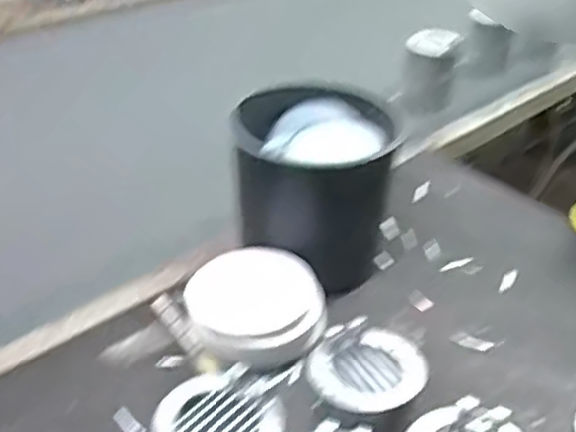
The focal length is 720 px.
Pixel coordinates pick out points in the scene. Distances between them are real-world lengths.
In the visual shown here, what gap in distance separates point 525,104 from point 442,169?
1.063ft

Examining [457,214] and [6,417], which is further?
[457,214]

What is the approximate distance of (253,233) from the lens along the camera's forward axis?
0.794m

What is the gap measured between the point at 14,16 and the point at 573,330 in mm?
1193

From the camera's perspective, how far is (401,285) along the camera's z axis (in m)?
0.813

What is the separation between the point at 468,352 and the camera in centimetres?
73.2

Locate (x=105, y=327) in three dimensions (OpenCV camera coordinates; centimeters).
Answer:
(-18.4, 11.2, 73.8)

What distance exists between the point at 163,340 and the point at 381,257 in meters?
0.274

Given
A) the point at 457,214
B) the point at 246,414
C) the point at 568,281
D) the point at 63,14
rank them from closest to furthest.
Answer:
1. the point at 246,414
2. the point at 568,281
3. the point at 457,214
4. the point at 63,14

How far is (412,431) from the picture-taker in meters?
0.507

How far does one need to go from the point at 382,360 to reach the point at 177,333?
239 millimetres

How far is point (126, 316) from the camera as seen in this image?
0.744m

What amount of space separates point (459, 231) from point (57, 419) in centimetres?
52.3

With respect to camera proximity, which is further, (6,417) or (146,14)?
(146,14)

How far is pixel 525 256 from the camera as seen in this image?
0.874 meters

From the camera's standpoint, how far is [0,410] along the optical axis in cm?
65.0

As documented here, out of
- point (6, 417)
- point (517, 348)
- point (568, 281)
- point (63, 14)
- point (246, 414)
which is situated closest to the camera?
point (246, 414)

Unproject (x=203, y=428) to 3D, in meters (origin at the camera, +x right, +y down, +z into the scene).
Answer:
(-0.059, 0.148, 0.503)

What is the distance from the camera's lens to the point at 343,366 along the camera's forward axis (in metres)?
0.553

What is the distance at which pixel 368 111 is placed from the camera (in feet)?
2.766

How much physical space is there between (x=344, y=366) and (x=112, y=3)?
132.0cm

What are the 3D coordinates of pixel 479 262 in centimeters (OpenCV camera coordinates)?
(22.9, 5.6, 85.6)

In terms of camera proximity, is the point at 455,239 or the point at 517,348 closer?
the point at 517,348
